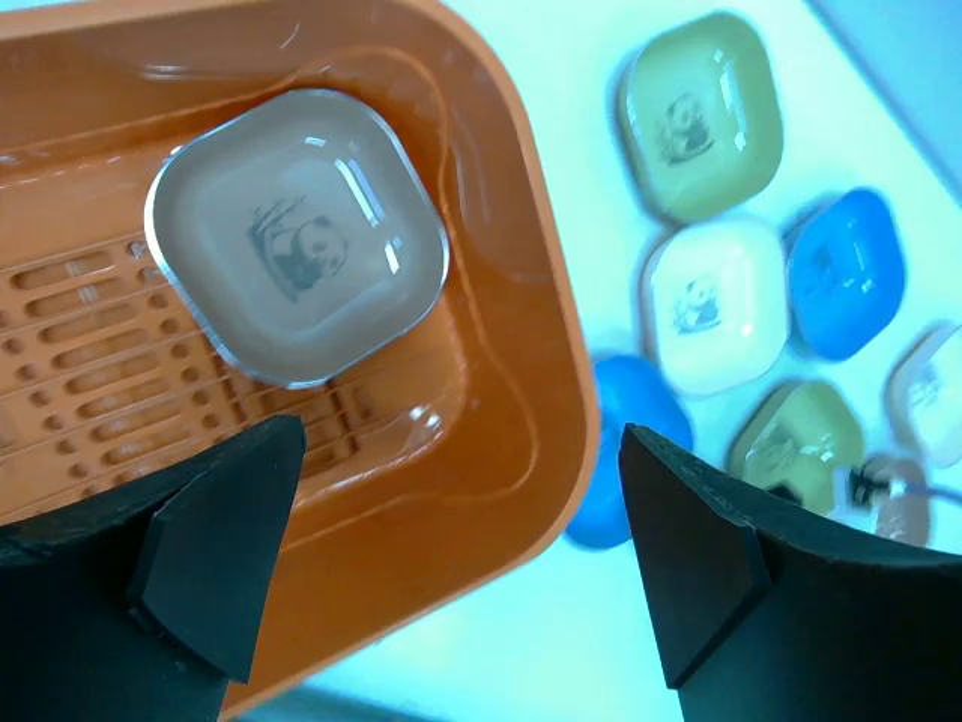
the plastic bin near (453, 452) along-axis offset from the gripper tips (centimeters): 13
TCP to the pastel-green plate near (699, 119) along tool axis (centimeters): 39
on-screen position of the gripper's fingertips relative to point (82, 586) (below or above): above
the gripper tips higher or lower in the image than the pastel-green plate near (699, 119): lower
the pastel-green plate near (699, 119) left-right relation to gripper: right
